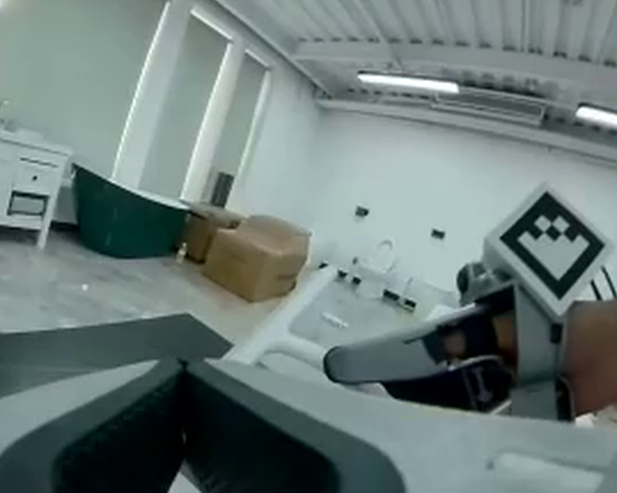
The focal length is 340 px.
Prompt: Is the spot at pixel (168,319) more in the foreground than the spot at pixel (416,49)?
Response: Yes.

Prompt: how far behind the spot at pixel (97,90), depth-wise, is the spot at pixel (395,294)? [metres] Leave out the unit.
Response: 2.73

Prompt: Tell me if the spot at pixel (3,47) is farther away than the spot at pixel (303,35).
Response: No.

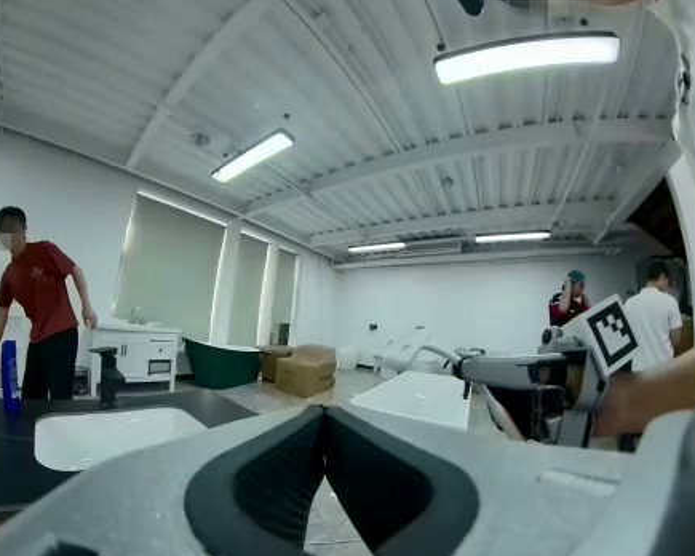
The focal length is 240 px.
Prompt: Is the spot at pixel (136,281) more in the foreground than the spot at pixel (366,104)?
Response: No.

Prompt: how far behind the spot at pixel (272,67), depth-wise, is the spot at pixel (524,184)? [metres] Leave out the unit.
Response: 1.29

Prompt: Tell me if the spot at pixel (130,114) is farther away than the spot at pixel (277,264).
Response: No.

